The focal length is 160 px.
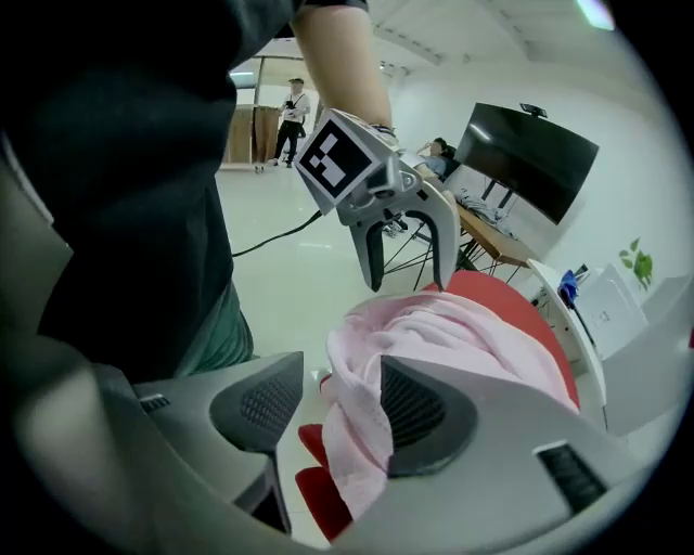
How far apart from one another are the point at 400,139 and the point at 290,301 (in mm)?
3657

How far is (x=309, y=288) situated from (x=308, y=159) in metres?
0.98

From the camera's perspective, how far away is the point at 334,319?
3.181ft

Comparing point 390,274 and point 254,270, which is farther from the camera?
point 390,274

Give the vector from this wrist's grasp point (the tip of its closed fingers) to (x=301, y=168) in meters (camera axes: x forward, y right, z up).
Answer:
(0.031, -0.036, 0.157)

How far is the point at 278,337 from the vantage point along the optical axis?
81.9 centimetres

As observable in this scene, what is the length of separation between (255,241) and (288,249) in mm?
287

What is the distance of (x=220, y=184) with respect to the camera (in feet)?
5.46

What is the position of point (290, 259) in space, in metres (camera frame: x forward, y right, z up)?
(1.187, -0.428, 0.127)

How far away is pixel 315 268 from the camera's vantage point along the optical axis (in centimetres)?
118.8

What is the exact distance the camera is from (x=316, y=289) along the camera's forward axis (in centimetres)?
107.4

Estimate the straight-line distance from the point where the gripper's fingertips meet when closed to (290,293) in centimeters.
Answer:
97.6

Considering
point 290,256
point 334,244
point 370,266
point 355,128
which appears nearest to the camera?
point 355,128

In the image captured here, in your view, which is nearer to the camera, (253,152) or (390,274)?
(390,274)

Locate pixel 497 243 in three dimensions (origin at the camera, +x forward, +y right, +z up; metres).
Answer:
(0.416, 0.490, 0.108)

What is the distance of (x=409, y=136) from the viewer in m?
2.39

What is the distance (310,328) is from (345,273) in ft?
1.64

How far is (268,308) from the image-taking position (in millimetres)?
911

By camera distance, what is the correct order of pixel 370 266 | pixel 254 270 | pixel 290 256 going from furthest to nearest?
pixel 290 256
pixel 254 270
pixel 370 266

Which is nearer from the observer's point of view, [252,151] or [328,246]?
[328,246]

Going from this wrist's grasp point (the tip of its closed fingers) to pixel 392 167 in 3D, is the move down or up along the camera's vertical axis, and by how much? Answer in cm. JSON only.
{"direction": "up", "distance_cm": 14.6}

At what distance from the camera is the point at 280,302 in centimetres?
95.2

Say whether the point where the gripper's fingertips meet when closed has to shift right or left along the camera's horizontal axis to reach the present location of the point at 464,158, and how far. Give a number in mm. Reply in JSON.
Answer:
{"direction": "right", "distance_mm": 1196}

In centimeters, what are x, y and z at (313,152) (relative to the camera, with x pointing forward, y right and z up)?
(12.5, -3.0, 11.2)

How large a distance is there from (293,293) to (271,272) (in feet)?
0.75

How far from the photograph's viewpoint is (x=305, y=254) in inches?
49.42

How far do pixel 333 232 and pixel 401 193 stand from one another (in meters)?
1.44
